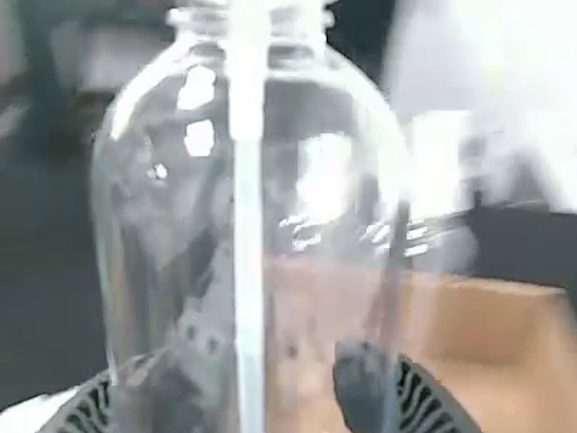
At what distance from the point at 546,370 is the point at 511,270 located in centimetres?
9.8

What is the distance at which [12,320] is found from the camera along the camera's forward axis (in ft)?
1.140

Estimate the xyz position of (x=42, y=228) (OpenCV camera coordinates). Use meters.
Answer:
(-0.156, 0.008, 0.413)

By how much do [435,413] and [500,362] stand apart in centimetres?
25.8

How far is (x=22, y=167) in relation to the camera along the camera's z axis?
47.4cm

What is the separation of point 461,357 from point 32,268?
0.835ft

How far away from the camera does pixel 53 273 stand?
0.380 m

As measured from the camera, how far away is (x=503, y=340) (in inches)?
14.39

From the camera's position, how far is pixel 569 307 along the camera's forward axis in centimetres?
39.8

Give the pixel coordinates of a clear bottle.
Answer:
(246,234)

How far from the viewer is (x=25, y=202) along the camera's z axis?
43.7 centimetres

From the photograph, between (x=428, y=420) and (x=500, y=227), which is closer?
(x=428, y=420)

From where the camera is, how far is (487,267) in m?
0.431

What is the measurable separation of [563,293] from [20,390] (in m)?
0.320

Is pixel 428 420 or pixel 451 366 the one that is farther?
pixel 451 366

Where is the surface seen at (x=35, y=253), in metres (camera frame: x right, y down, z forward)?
(-0.153, 0.022, 0.394)

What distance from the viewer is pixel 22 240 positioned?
40.3 cm
